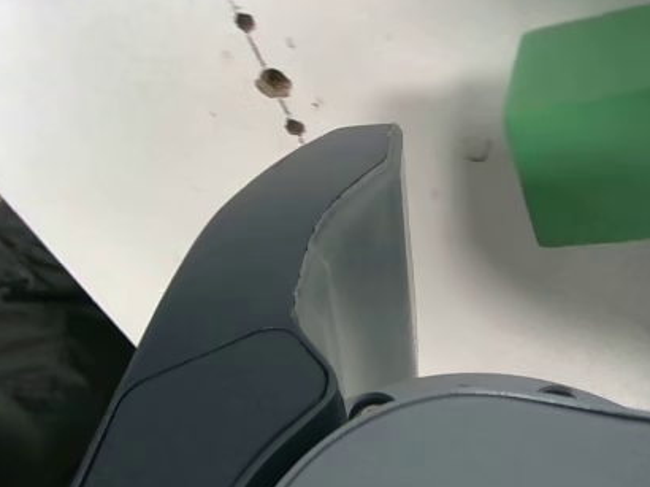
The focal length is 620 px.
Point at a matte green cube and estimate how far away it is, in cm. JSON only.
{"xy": [606, 115], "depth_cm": 12.3}
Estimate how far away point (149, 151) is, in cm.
22.4
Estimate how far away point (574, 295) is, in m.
0.213
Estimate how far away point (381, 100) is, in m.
0.184
